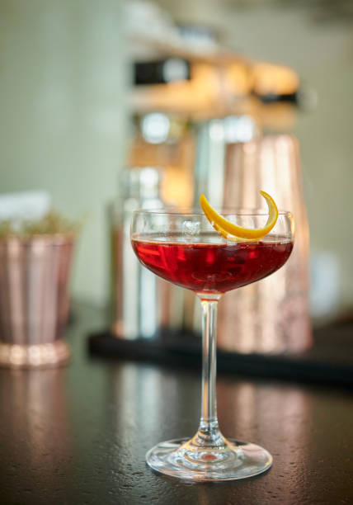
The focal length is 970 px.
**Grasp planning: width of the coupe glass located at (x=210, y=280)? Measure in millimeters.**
83mm

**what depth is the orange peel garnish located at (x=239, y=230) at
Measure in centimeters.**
56.2cm

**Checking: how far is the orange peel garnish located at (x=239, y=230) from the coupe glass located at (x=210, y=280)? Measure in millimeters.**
39mm

